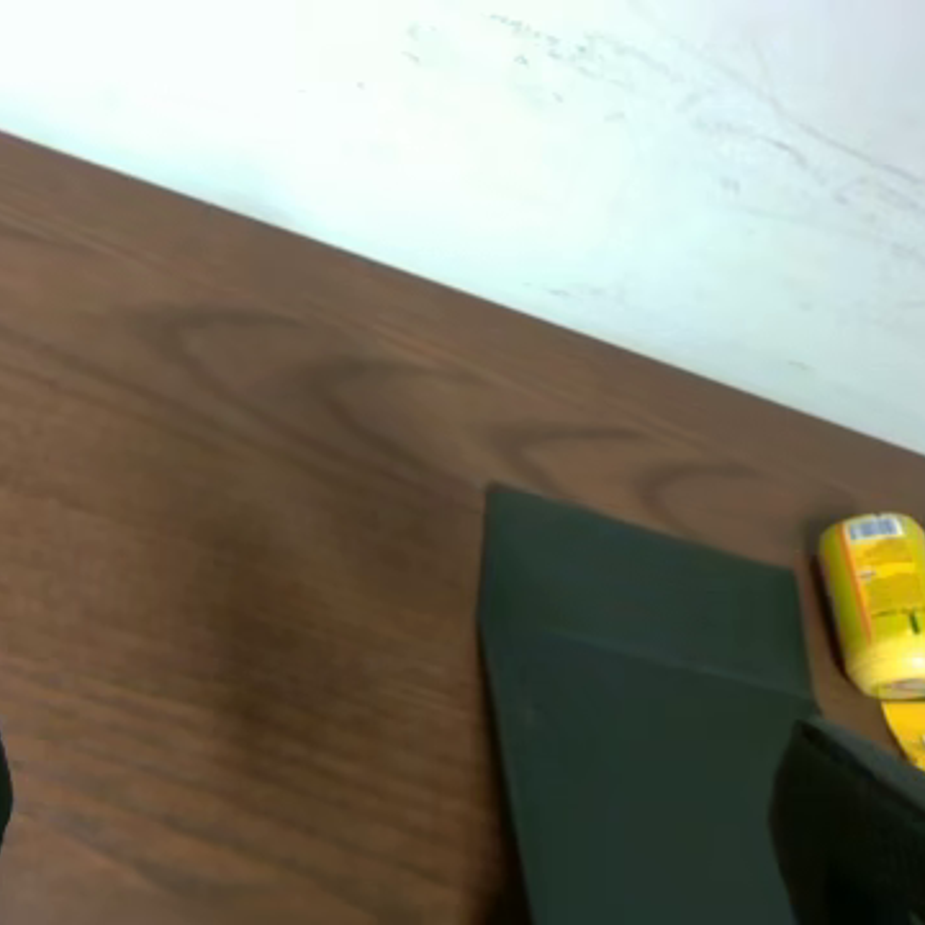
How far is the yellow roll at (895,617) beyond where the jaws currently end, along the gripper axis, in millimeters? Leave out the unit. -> 293
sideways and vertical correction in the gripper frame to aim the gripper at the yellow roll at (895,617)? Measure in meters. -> right: 0.274 / down: 0.198
